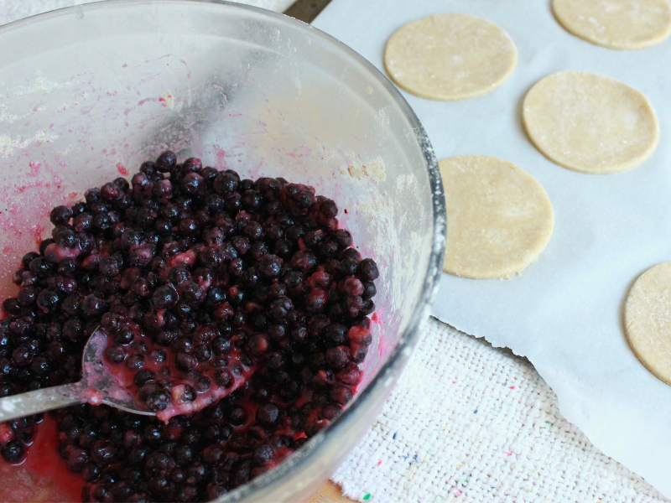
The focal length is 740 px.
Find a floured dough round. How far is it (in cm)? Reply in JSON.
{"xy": [449, 56], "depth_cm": 48.7}
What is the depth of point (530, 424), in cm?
37.3
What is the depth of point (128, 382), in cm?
32.6
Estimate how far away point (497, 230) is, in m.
0.419
